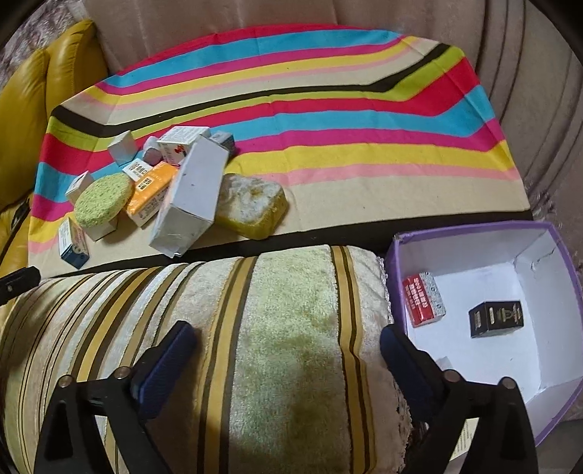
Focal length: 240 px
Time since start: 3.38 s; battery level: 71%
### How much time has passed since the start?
3.38 s have passed since the start.

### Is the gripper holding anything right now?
No, the black gripper fingers are open with nothing between them.

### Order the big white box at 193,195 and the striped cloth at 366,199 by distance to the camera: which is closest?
The big white box

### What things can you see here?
Striped cloths, small boxes, a white bin with a purple rim, black gripper fingers, a grey curtain, something yellow

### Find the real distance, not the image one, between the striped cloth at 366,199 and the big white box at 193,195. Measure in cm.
Roughly 15.7 cm

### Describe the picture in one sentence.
A black gripper hovers above striped cloths, with a pile of small boxes and other items at the upper left and a white, purple-rimmed bin holding two small items on the right.

